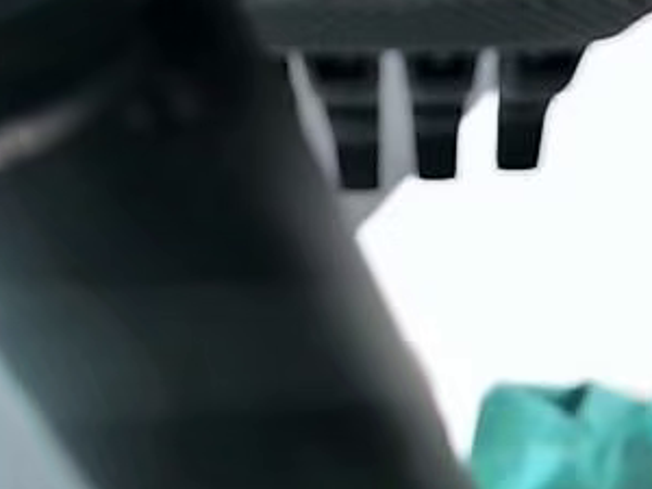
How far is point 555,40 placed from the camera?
74 mm

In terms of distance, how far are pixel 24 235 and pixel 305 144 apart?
0.078 ft

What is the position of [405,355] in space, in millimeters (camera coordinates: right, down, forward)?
(8, 11, 67)

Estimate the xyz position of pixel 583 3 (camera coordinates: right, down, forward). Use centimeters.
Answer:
(2.7, -2.6, 6.5)

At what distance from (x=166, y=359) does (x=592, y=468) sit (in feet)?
0.725

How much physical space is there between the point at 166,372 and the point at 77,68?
0.084 ft

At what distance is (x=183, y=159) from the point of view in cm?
5.6

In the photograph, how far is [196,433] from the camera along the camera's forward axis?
0.198 ft

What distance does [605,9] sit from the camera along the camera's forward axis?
0.067 meters

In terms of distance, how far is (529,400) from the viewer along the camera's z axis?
31.2cm

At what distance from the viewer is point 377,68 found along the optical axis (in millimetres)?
147

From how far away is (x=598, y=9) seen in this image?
67mm

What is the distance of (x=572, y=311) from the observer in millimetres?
474

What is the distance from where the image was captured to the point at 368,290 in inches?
2.57

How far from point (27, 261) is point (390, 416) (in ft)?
0.111

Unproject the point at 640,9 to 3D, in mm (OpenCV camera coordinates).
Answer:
(35, -26, 67)

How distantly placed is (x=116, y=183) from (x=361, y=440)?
1.22 inches
